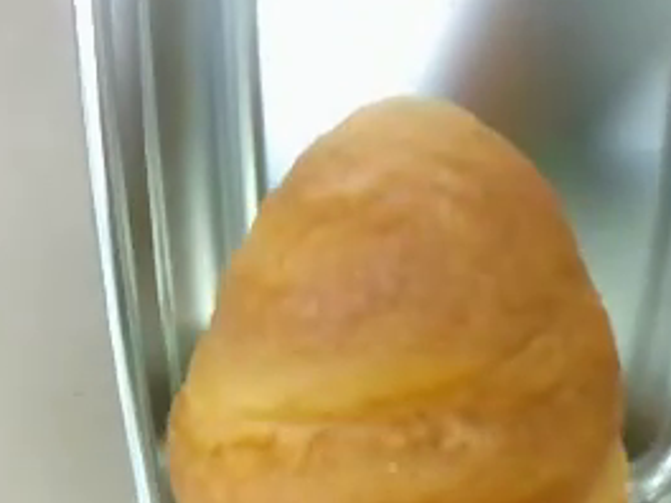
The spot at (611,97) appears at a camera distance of 6.7 in.
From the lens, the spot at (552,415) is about 3.5 in away.
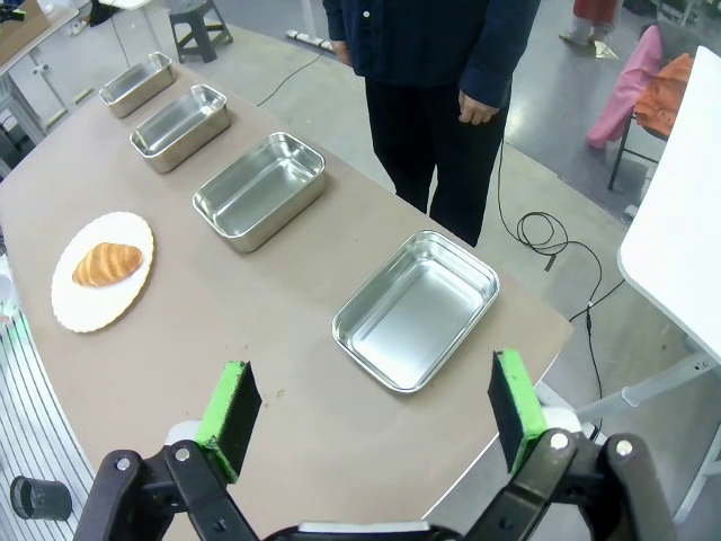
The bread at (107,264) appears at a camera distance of 22.0 in.
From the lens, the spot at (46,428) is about 22.9 in away.
